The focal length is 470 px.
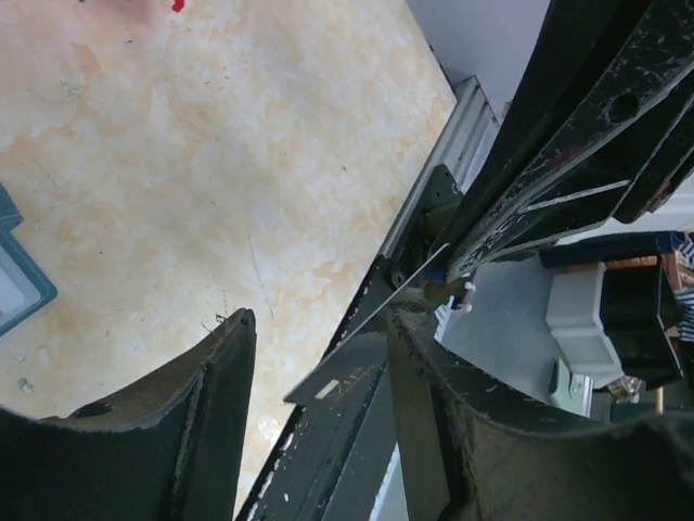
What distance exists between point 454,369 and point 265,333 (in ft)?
0.90

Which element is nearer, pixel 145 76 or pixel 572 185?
pixel 572 185

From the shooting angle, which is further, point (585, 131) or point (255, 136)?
point (255, 136)

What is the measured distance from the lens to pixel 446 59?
716mm

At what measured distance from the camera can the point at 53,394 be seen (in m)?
0.24

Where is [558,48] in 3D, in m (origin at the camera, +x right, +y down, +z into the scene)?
(0.070, -0.070, 0.158)

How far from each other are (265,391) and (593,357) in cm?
62.6

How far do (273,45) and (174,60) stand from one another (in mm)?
111

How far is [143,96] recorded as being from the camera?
1.008 ft

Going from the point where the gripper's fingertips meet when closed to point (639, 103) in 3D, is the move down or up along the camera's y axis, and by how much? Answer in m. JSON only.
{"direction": "up", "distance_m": 0.068}

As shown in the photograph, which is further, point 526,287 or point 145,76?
point 526,287

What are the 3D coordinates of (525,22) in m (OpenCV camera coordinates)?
(0.240, -0.322, 0.642)

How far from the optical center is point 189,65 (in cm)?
33.9

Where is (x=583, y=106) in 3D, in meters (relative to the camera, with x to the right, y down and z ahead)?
(0.077, -0.050, 0.156)

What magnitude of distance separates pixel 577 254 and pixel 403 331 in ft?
2.53

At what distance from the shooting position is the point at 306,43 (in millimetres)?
444

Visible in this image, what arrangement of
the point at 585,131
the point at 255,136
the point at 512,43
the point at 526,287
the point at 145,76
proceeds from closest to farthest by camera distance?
the point at 585,131, the point at 145,76, the point at 255,136, the point at 512,43, the point at 526,287

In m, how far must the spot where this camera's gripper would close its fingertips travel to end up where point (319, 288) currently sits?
0.26

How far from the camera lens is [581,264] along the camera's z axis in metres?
0.80

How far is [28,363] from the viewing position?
0.23m

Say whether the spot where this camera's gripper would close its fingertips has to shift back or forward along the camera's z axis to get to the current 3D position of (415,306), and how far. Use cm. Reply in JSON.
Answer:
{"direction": "forward", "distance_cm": 4.4}

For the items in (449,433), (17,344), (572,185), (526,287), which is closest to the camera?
(449,433)

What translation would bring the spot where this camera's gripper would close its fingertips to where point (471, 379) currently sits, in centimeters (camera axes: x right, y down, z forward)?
(3.3, 0.4, -5.8)

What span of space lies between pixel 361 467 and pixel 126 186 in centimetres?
29.6

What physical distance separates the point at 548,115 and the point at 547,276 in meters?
0.71

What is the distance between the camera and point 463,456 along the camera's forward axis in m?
0.07

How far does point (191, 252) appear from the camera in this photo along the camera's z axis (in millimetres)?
318
